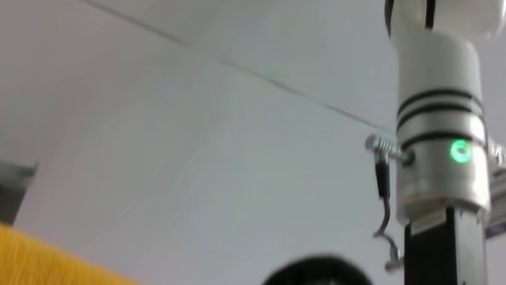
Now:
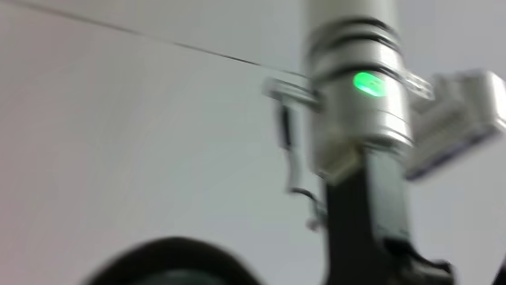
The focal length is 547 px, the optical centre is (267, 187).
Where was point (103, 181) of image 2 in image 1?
[165, 177]
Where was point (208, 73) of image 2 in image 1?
[284, 101]
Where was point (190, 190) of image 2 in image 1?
[240, 203]
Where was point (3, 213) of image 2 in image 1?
[70, 184]
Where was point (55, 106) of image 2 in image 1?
[143, 100]
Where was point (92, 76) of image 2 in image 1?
[182, 81]
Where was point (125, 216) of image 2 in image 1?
[176, 213]
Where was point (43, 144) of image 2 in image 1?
[123, 131]
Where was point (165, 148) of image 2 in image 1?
[228, 159]
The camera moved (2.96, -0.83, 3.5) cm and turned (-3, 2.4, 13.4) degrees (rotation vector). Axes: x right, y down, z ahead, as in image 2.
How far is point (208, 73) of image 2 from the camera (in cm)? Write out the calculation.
Same point in image 1: (284, 101)
Lens distortion: small
Without the rotation = (284, 101) rotated by (3, -2.4, -13.4) degrees = (237, 73)
Parallax in x = 237 - 208 = 29 px
Pixels from centre = 237 - 267 = -30 px
Depth = (focal length · move right - pixels from centre · move ahead) / parallax = (547 · 2.96 - (-30) · 3.5) / 29 = (1619.12 - (-105)) / 29 = 1724.12 / 29 = 59.5 cm
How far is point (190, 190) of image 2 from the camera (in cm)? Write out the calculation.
Same point in image 1: (240, 203)
Lens distortion: small
Without the rotation = (240, 203) rotated by (3, -2.4, -13.4) degrees = (218, 183)
Parallax in x = 218 - 190 = 28 px
Pixels from centre = 218 - 267 = -49 px
Depth = (focal length · move right - pixels from centre · move ahead) / parallax = (547 · 2.96 - (-49) · 3.5) / 28 = (1619.12 - (-171.5)) / 28 = 1790.62 / 28 = 64.0 cm
